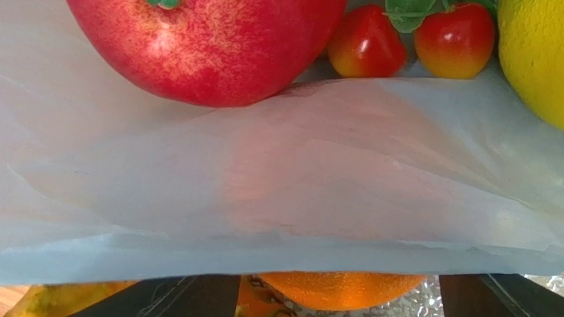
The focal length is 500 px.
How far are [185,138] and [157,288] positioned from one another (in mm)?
53

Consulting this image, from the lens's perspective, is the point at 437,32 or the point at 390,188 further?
the point at 437,32

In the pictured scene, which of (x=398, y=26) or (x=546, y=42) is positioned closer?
(x=546, y=42)

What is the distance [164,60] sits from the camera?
0.127 metres

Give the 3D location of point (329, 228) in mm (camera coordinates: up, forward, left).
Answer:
(-17, 118, -12)

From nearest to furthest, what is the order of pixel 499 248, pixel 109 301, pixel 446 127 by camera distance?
1. pixel 109 301
2. pixel 499 248
3. pixel 446 127

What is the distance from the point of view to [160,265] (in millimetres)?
115

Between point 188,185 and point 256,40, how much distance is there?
4.1 cm

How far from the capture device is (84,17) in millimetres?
127

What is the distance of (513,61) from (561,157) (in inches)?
1.42

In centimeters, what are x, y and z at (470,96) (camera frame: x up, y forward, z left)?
(2.0, 15.2, -6.0)

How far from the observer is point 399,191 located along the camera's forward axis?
0.407 feet

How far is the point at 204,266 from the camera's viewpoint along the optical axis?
111 mm

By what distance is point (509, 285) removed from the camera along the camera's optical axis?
9.4cm

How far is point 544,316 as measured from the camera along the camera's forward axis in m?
0.077

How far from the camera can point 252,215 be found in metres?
0.122

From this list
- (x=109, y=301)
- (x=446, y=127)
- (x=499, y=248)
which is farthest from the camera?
(x=446, y=127)

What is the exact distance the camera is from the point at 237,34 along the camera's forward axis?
12.2 centimetres

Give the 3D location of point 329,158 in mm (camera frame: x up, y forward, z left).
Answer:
(0, 130, -13)

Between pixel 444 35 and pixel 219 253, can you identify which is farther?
pixel 444 35

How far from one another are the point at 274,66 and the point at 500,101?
0.077 metres
